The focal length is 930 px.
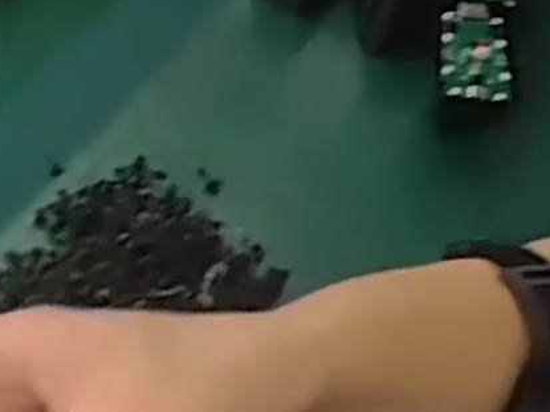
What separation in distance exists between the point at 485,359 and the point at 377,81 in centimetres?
24.4

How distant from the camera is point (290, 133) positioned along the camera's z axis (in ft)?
1.80

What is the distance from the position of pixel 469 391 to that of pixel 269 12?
0.975 feet

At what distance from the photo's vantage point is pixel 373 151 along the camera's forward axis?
21.76 inches

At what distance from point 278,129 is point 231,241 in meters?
0.14

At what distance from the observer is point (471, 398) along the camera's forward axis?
1.017 feet

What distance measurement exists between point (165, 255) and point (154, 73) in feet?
0.61

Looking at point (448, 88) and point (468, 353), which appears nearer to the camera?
point (468, 353)

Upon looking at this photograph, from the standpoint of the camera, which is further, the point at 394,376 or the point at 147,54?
the point at 147,54

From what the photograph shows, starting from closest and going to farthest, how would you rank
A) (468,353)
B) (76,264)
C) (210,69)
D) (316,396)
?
1. (316,396)
2. (468,353)
3. (76,264)
4. (210,69)

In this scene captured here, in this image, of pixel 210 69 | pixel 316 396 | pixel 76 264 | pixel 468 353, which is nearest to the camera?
pixel 316 396

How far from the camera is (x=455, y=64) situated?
0.47 metres

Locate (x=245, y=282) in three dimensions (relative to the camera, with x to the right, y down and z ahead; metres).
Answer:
(-0.013, 0.033, 0.406)

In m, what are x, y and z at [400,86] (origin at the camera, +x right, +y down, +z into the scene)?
(0.069, -0.066, 0.522)

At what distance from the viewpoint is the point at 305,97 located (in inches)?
21.02

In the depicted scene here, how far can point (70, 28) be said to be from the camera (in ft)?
1.80

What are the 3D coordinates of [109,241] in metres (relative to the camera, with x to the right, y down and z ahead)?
(-0.072, 0.016, 0.405)

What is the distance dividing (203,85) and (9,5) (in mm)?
126

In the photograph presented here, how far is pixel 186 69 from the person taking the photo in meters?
0.55

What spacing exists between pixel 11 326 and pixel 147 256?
0.438 feet

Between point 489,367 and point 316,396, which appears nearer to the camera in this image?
point 316,396

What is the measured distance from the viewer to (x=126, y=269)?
1.284ft

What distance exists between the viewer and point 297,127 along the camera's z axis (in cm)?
54.6
